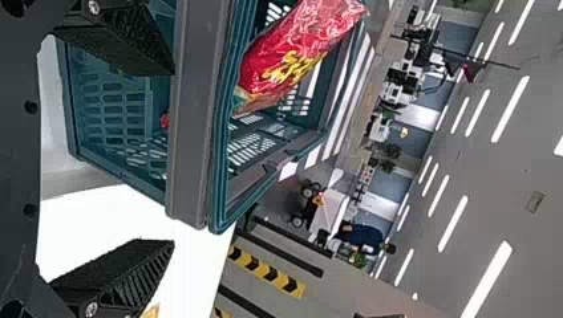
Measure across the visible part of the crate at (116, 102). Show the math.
Physical size ≈ 31.1 cm
Edges: (60, 64), (322, 141)
Apparent size = √((322 − 60)² + (141 − 64)²) = 273 px
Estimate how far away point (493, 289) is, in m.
3.38
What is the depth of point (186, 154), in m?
0.19
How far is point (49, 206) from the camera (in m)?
0.26
